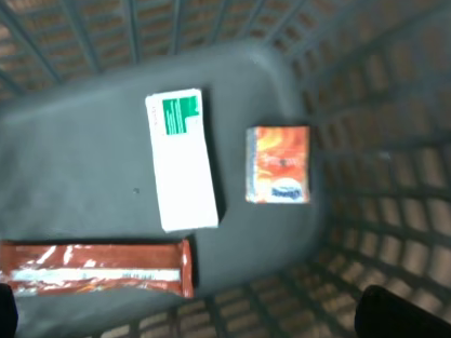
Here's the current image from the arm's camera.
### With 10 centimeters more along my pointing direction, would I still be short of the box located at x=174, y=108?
Yes

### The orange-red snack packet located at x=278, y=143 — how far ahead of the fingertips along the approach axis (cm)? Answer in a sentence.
In the pointing direction, the distance still to close between the jaws and the orange-red snack packet located at x=278, y=143 is 23.5 centimeters.

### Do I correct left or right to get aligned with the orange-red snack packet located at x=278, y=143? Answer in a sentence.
Compared with the jaws, the orange-red snack packet located at x=278, y=143 is off to the right.

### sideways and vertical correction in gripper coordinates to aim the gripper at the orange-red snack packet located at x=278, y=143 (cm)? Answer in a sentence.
Aligning the claw with the orange-red snack packet located at x=278, y=143 in the end effector's frame takes 8.8 centimeters right and 3.9 centimeters down.

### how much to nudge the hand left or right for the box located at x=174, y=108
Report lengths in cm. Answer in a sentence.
Measured sideways from the fingers, the position of the box located at x=174, y=108 is 0.8 centimeters left.

